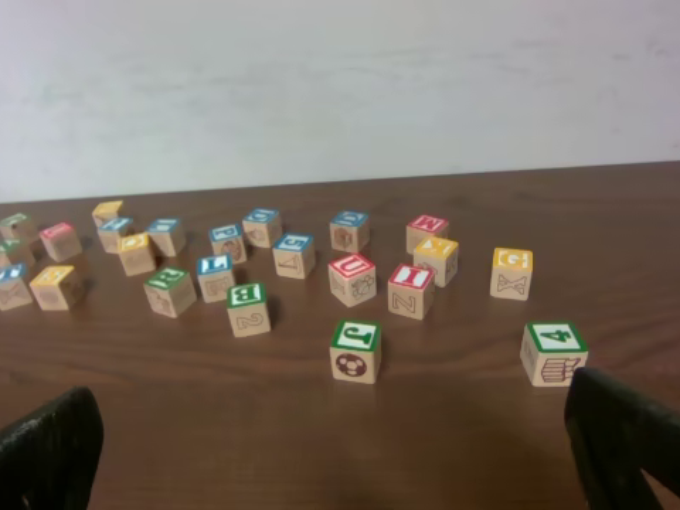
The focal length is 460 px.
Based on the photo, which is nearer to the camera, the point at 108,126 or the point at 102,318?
the point at 102,318

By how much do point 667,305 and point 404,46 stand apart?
37.4 cm

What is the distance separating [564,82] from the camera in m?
0.55

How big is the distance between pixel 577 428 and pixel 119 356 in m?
0.35

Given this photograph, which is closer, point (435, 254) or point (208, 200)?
point (435, 254)

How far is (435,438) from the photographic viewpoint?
0.28m

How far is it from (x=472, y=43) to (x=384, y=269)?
29.5 centimetres

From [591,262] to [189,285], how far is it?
0.36m

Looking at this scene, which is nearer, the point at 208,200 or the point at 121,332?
the point at 121,332

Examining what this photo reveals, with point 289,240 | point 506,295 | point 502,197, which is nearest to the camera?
point 506,295

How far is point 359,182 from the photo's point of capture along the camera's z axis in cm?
61.1

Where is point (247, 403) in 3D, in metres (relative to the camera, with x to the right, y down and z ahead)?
(-0.063, 0.101, 0.310)

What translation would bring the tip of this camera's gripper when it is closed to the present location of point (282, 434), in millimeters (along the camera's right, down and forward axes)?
(-32, 78, 193)

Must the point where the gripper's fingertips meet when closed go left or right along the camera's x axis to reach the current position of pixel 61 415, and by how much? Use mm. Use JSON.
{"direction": "left", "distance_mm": 45}

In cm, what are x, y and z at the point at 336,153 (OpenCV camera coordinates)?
(-0.5, -13.3, 60.3)

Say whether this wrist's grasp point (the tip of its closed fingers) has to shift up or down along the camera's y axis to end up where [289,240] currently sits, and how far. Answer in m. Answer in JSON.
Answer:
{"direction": "up", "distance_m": 0.048}

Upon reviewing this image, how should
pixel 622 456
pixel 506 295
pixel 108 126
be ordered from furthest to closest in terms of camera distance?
pixel 108 126, pixel 506 295, pixel 622 456

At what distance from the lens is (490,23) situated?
0.52 meters

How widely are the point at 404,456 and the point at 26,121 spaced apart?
63.5 cm

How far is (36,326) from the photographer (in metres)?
0.40

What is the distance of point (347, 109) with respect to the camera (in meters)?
0.57

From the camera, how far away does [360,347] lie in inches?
12.06

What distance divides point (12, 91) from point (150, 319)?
1.355 feet

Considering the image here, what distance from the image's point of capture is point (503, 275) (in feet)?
1.23

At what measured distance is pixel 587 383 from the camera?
0.09 m

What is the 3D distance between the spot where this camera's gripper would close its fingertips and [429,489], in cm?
19.0

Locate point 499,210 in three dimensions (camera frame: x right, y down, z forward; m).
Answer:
(0.176, -0.049, 0.515)
